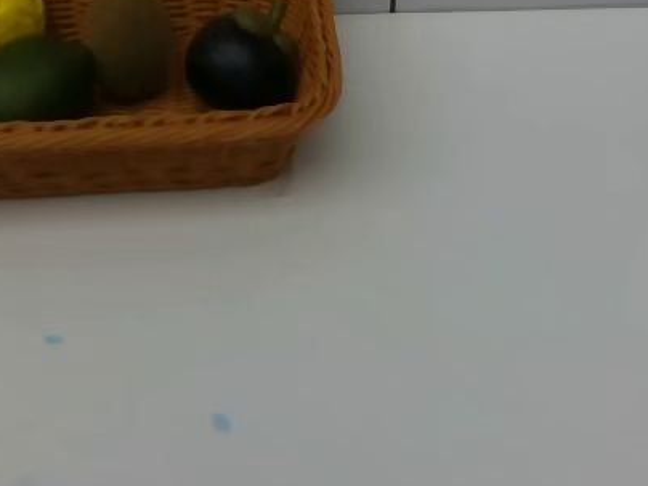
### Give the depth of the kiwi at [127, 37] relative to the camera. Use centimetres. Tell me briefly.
About 57.9 centimetres.

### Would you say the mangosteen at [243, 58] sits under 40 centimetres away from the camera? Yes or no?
no

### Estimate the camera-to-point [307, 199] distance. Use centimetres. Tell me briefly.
Approximately 56.8 centimetres.

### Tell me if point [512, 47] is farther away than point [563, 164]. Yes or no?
yes

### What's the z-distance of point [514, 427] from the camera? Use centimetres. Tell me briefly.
I'd estimate 45.1 centimetres.

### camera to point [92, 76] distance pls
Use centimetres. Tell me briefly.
It's roughly 56.6 centimetres from the lens.

